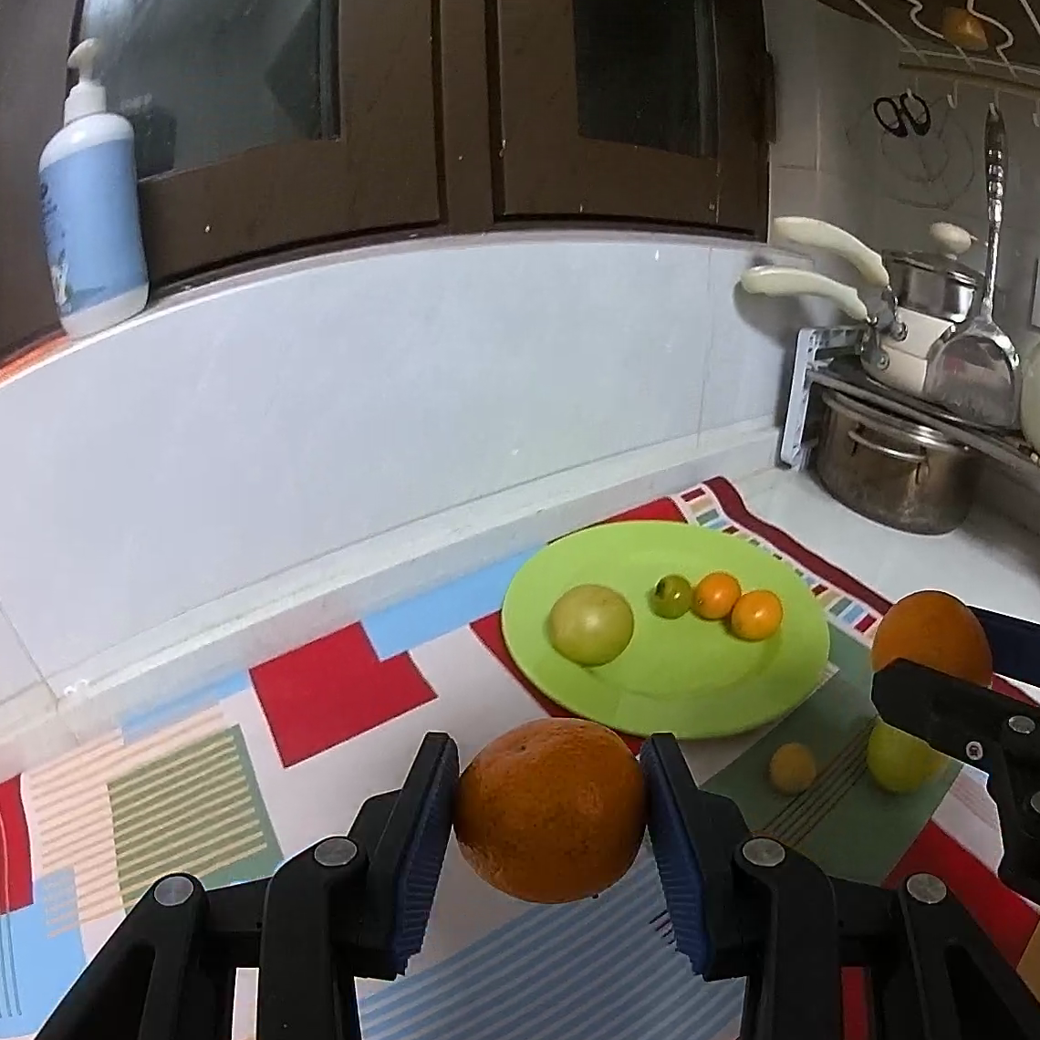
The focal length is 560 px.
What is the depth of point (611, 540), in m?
0.438
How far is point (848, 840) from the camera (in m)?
0.244
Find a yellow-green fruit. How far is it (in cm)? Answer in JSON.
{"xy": [901, 760], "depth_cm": 24.2}
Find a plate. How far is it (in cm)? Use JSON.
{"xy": [683, 678], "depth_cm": 33.9}
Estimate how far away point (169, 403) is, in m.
0.246
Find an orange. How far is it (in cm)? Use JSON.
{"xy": [552, 802], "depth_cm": 9.6}
